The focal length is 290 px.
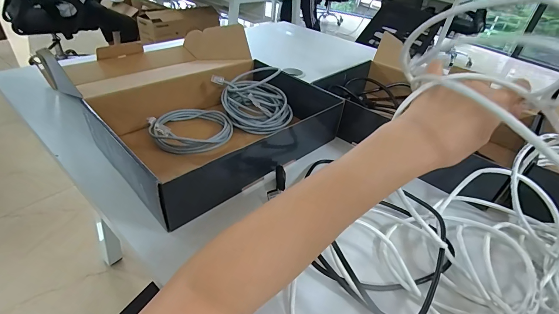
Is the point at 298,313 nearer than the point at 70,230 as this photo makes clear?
Yes

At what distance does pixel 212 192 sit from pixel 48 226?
1.24 metres

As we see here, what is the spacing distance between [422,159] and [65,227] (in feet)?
4.89

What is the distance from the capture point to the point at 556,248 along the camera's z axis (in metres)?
0.34

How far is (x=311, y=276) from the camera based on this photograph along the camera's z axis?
12.54 inches

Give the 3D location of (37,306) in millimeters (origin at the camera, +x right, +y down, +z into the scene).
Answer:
(-848, 523, 1014)

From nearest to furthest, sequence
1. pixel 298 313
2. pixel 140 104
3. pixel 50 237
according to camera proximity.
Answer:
pixel 298 313, pixel 140 104, pixel 50 237

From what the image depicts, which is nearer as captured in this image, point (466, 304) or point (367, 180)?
point (367, 180)

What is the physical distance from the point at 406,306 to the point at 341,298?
0.07 metres

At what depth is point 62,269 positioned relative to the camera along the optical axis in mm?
1068

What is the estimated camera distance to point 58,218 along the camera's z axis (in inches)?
49.84

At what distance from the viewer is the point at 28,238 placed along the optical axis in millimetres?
1189

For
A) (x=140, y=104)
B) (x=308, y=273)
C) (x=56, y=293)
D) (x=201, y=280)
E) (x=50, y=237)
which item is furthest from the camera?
(x=50, y=237)

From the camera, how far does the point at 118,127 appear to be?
47.6 centimetres

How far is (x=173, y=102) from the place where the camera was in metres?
0.54

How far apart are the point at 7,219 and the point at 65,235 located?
0.28m

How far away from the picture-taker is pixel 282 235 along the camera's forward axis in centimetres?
23.9

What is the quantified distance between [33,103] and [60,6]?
2.21m

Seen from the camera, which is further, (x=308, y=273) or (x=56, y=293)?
(x=56, y=293)

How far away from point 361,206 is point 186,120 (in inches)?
15.66

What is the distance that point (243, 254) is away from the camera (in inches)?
9.53

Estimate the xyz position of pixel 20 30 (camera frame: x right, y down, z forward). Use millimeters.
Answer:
(-1887, -926, 2105)

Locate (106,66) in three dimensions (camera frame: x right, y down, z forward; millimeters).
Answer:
(-403, -210, 676)
